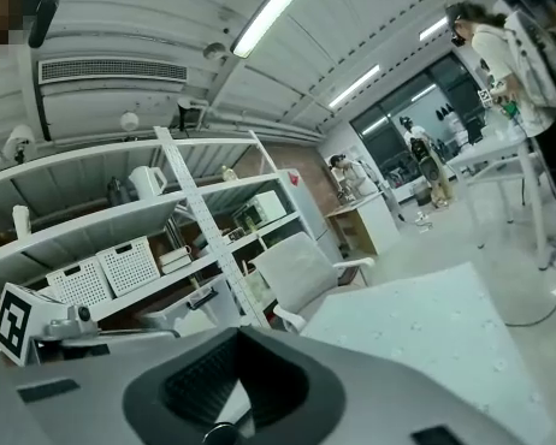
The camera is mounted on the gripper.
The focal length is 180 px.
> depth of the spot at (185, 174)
105.0 centimeters
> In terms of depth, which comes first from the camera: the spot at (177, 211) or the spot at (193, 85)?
The spot at (177, 211)
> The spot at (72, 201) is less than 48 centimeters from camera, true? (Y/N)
N
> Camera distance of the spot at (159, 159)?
118.8 centimeters
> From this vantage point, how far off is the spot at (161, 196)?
86.8 centimeters
